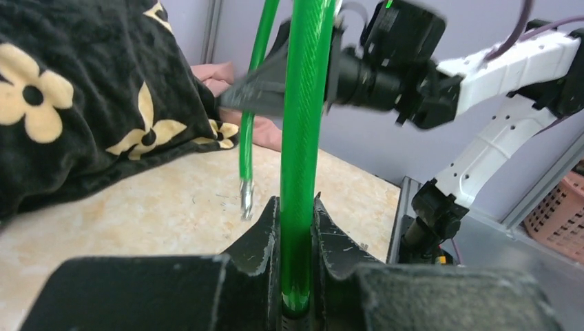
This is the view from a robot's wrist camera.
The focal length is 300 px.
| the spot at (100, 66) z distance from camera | 43.6 centimetres. |
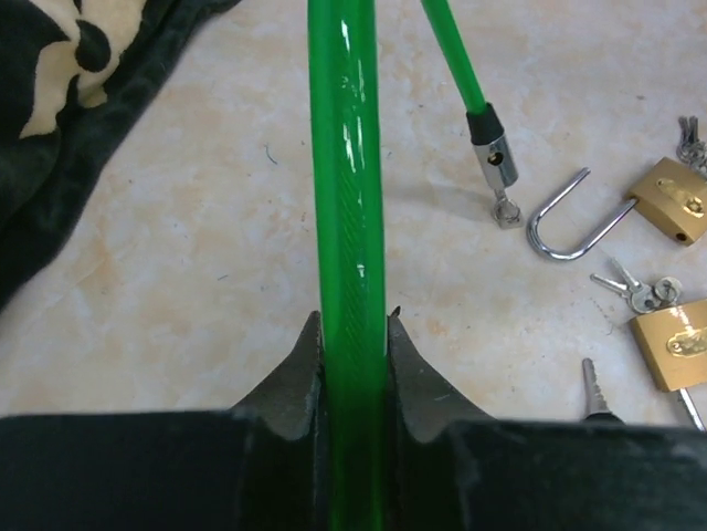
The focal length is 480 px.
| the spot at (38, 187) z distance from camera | 32.4 centimetres. |
